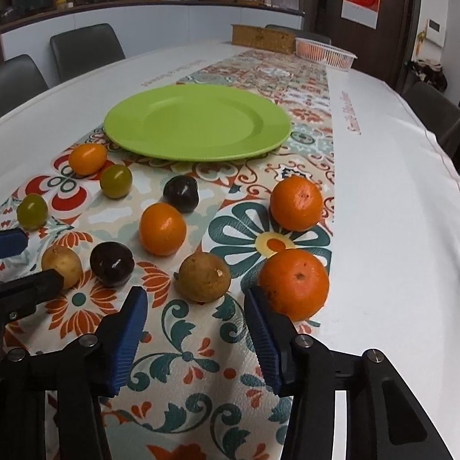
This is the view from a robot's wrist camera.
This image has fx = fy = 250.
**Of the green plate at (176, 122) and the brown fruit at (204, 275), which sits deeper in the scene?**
the green plate

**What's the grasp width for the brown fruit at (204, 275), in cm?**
~2.8 cm

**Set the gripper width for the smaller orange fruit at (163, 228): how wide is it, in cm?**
~2.9 cm

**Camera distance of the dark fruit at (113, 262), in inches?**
~5.4 in

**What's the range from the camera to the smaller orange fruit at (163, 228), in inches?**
~5.9 in

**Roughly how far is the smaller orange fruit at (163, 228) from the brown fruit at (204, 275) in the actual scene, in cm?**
~3.9 cm

